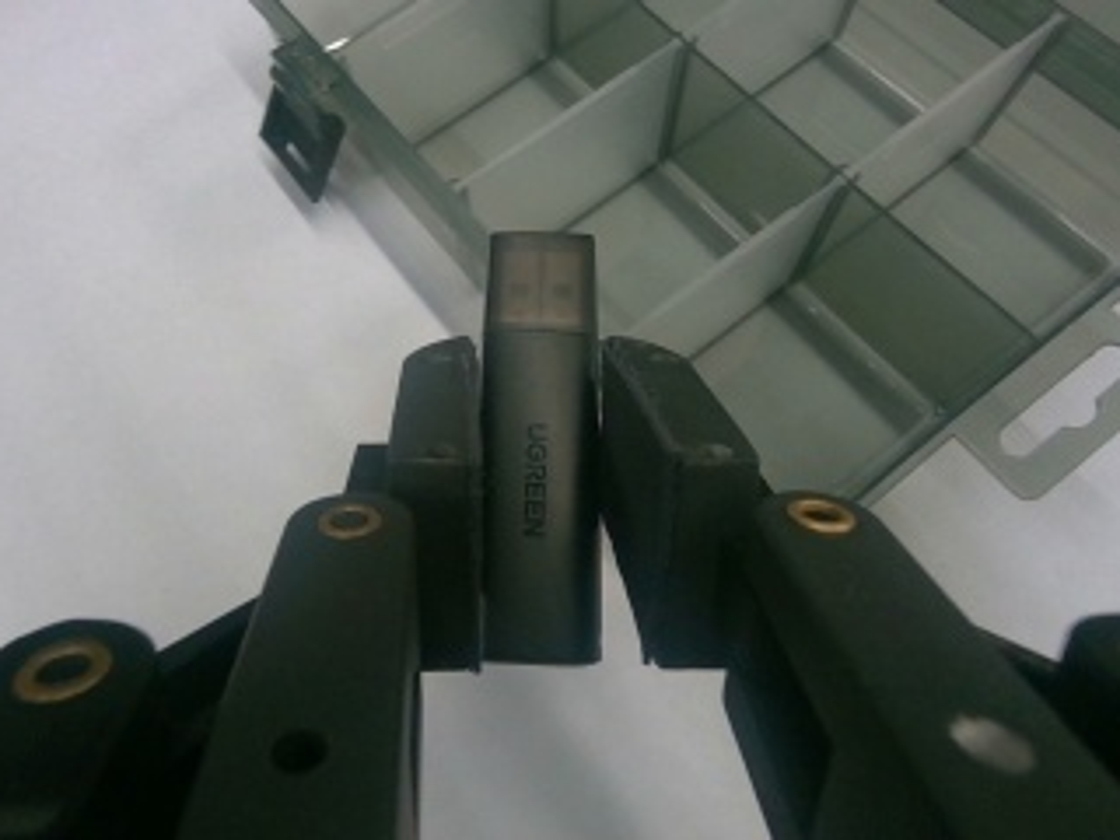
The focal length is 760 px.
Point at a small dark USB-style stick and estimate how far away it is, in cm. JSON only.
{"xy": [540, 418], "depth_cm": 10.2}
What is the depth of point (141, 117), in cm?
22.8
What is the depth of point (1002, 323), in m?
0.14
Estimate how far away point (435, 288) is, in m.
0.20
